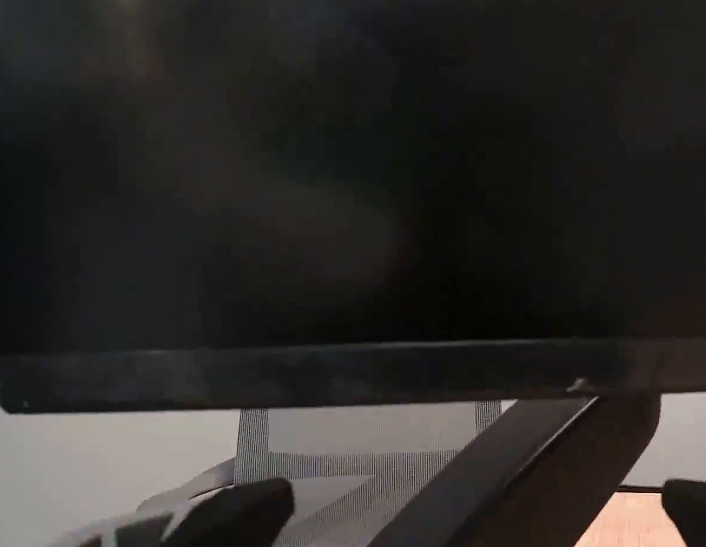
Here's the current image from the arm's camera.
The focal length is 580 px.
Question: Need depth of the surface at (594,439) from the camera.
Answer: It's about 0.205 meters away.

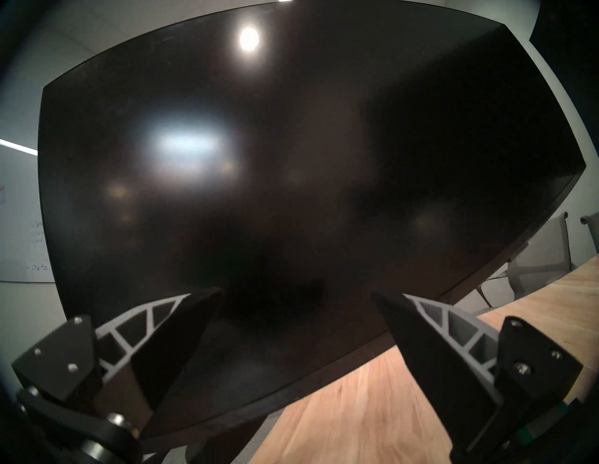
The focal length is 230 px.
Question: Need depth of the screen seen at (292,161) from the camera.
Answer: It's about 0.174 meters away.

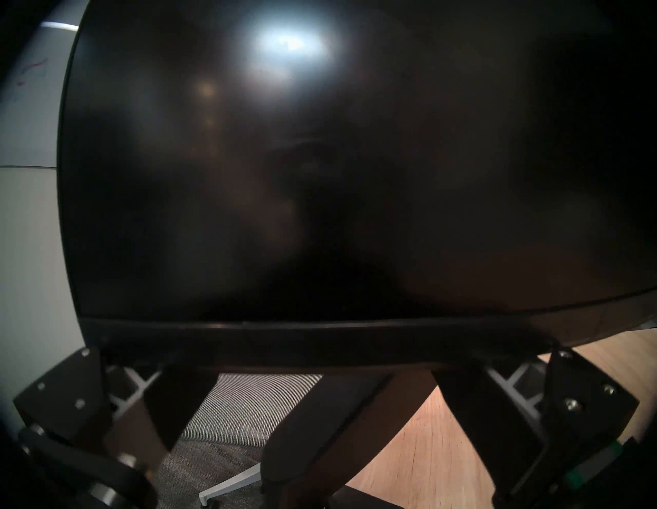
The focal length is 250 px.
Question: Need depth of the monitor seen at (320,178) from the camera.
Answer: It's about 0.045 meters away.

